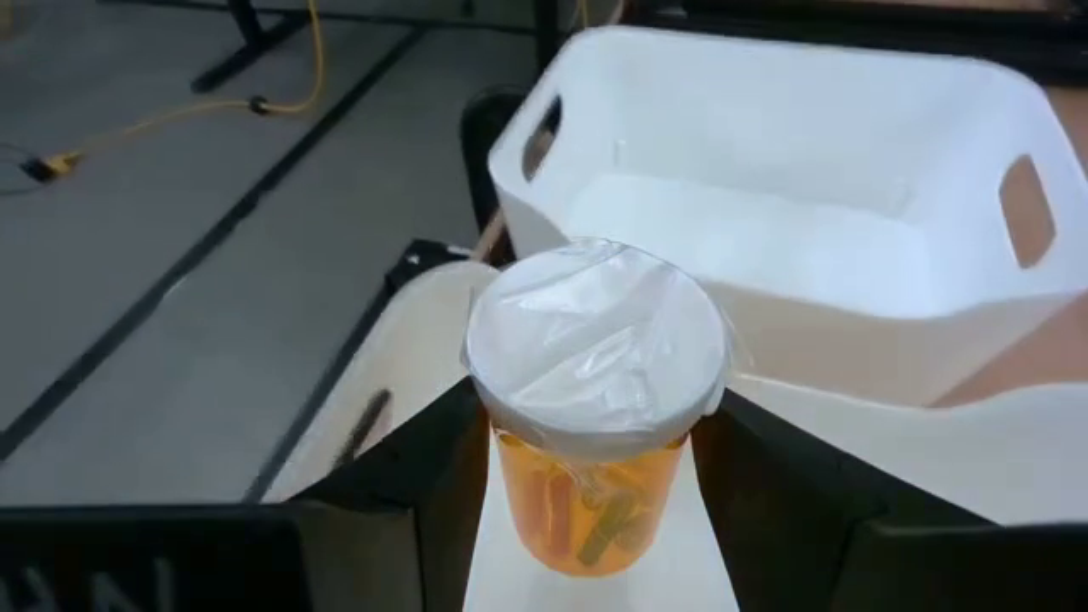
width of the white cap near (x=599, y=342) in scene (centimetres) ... 4.3
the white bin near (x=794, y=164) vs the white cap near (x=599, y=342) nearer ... white cap
